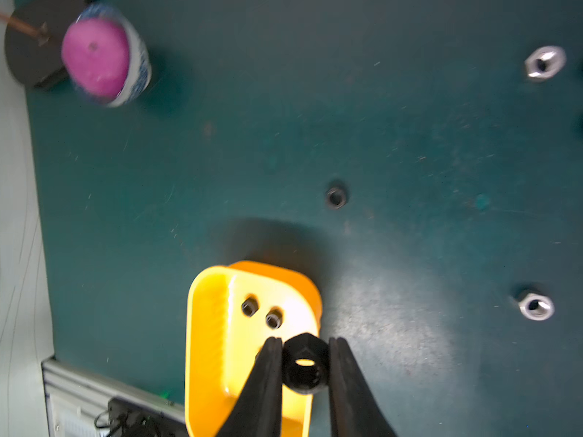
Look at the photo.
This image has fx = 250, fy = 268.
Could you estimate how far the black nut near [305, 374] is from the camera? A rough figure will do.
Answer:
8 centimeters
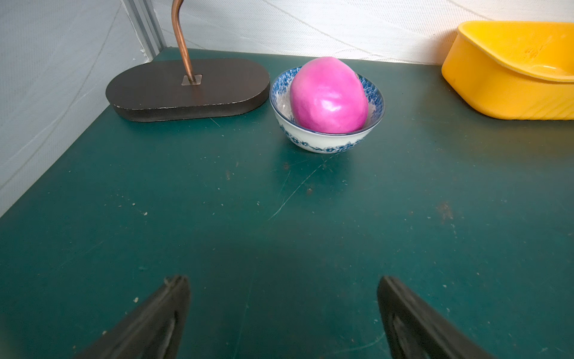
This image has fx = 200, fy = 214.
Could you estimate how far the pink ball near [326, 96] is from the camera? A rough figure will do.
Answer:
17 centimeters
